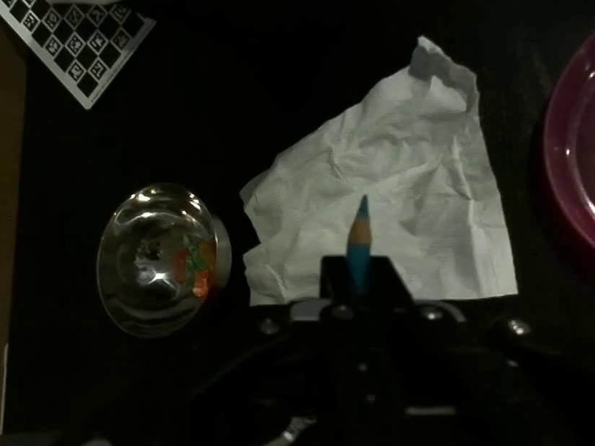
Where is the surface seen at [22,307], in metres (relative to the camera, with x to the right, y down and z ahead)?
(-0.297, 0.091, 0.548)

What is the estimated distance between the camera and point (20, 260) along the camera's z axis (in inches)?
22.16

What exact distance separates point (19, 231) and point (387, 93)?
0.430 m

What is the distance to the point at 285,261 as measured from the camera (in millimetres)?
394

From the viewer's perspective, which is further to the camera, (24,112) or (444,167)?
(24,112)

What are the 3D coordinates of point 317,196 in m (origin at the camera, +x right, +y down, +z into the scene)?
(0.015, -0.021, 0.411)

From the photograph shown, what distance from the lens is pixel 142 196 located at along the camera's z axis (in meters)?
0.413

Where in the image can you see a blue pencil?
(359,244)

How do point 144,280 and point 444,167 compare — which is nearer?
point 444,167

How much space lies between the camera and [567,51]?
0.356 meters

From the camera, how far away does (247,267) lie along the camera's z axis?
0.423 metres

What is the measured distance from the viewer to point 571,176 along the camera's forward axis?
336mm

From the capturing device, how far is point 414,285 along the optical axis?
0.358 meters

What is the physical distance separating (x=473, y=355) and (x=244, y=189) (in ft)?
1.135

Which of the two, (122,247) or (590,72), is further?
(122,247)

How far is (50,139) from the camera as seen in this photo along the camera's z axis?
56.8 cm

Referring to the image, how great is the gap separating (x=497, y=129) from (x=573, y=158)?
0.166 feet

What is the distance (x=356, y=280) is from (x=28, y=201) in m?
0.520
